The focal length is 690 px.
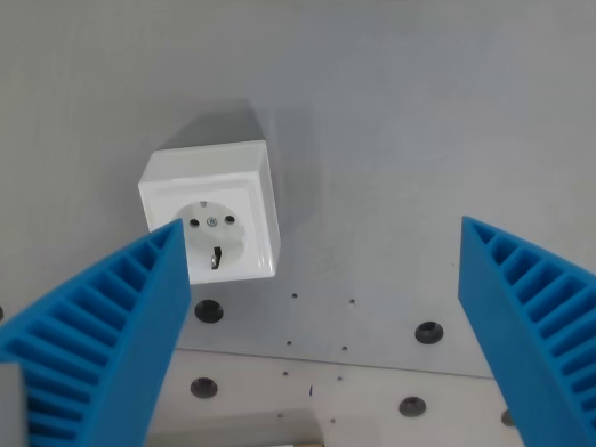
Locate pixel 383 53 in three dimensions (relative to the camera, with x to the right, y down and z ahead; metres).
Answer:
(0.044, -0.089, 0.359)

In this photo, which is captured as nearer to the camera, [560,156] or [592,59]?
[592,59]

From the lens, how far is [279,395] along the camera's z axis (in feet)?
1.511

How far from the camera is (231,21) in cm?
35.4

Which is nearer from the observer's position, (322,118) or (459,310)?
(322,118)

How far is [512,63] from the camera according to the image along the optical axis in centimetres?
36.0

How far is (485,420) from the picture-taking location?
46.8 cm

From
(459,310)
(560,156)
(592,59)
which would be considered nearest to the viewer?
(592,59)

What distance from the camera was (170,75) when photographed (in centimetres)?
36.7

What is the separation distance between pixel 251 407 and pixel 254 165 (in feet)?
0.635

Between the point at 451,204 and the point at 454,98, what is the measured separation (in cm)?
6.3

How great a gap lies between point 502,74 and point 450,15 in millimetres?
43

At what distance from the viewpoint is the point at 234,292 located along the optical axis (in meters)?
0.427

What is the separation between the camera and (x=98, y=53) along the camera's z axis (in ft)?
1.191

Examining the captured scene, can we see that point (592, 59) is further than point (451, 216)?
No

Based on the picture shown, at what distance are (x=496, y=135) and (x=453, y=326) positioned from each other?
0.128m

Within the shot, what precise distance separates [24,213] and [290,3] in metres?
0.194

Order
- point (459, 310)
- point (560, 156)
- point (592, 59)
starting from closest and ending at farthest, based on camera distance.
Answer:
point (592, 59) → point (560, 156) → point (459, 310)

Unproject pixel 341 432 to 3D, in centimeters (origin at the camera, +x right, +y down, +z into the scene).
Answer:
(3.0, 14.5, 47.4)

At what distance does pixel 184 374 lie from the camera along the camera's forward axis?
1.494ft

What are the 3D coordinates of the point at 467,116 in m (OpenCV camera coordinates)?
(0.092, -0.058, 0.374)

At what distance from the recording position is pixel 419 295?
0.425 m

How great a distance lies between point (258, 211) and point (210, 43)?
0.091 metres
